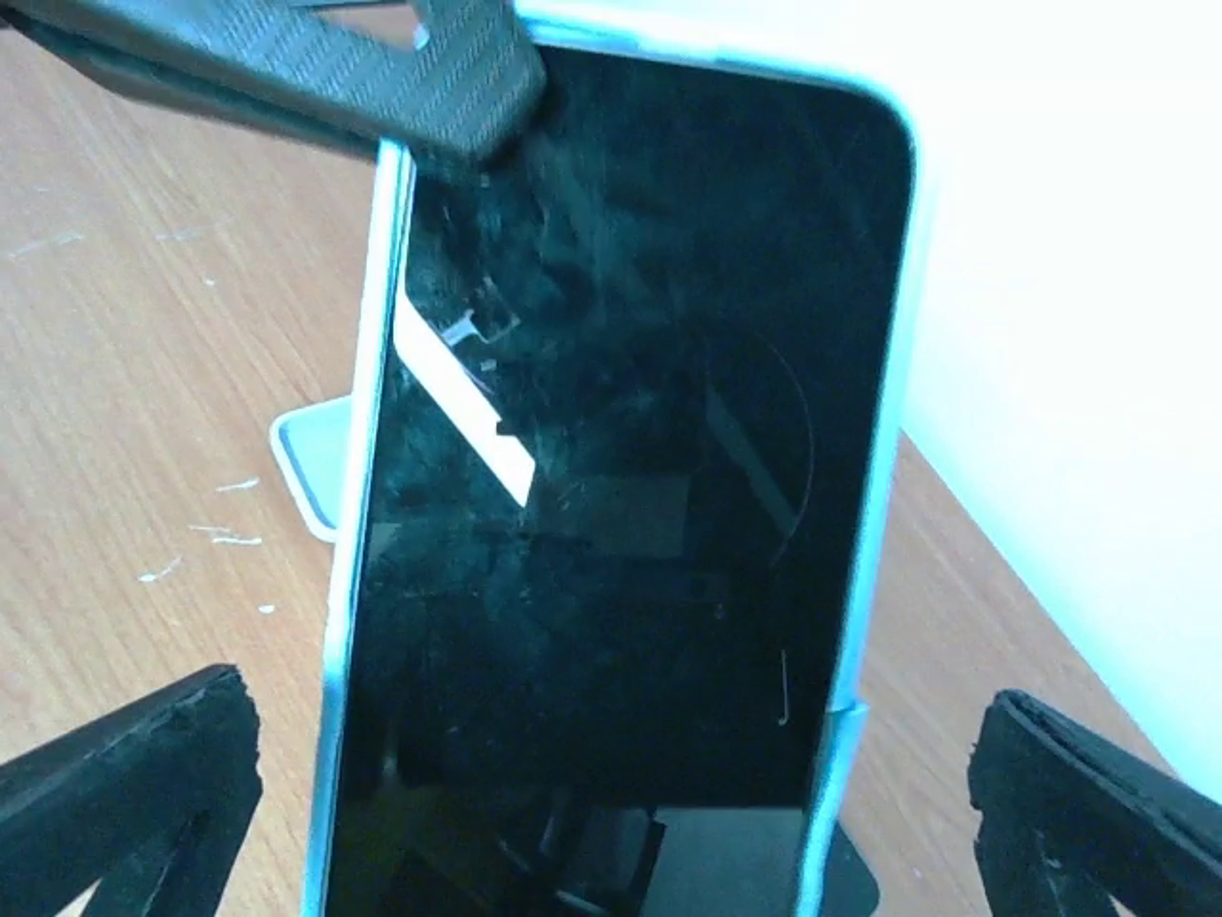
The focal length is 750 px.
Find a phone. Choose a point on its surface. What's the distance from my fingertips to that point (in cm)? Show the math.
Where the fingertips would meet: pixel (621, 709), depth ≈ 9.6 cm
Phone: pixel (625, 425), depth ≈ 10.6 cm
Forward = object depth - fingertip depth = 10.6 - 9.6 = 1.0 cm
Right of the fingertips ≈ 0.1 cm
Down from the fingertips ≈ -3.7 cm
Distance = √(forward² + right² + down²) = √(1.0² + 0.1² + (-3.7)²) = 3.8 cm
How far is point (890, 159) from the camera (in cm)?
10.3
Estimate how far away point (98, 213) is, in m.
0.421
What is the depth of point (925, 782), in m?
0.440
